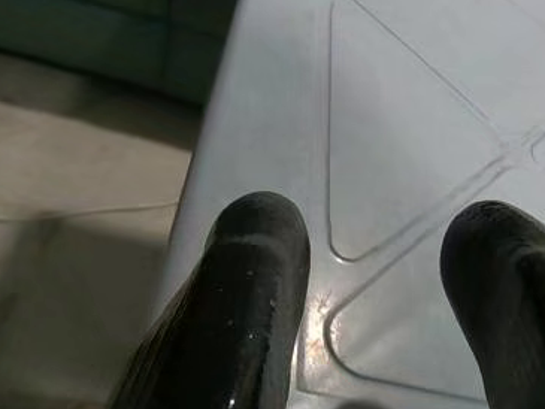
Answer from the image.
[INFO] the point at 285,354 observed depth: 3 inches.
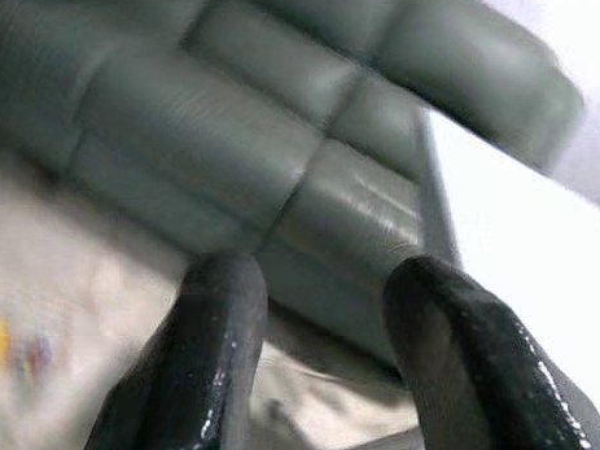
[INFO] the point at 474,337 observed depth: 3 inches.
